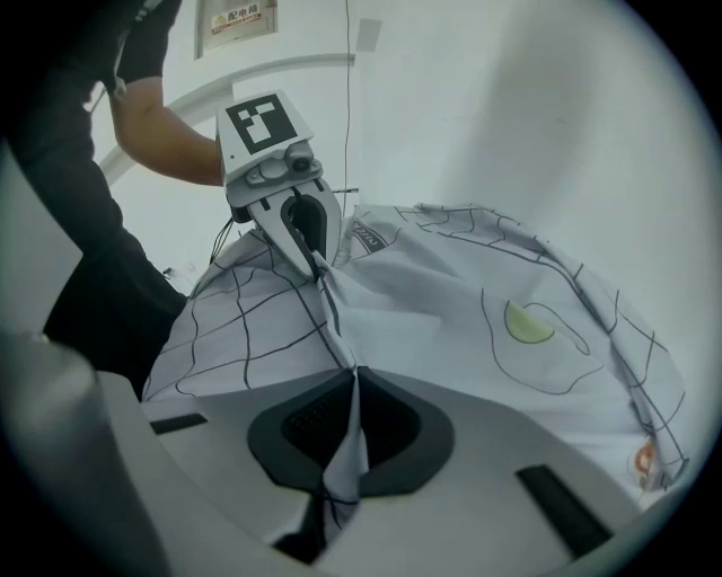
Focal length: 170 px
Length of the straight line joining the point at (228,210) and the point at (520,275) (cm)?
142.5
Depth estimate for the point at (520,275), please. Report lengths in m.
0.150
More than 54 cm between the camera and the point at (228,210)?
yes
